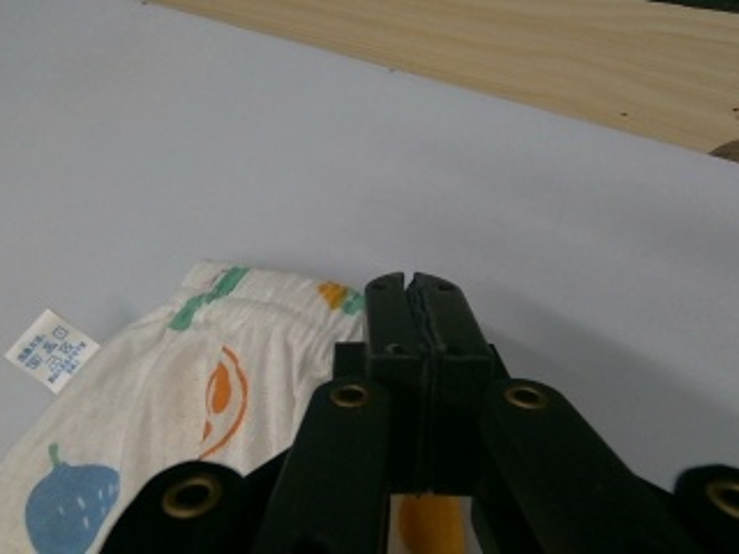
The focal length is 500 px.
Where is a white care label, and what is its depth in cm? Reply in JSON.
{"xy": [51, 349], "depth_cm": 19.2}
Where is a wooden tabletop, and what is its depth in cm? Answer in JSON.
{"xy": [562, 58], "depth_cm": 23.0}
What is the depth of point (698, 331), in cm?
13.2
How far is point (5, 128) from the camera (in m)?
0.293
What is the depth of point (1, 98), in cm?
31.4
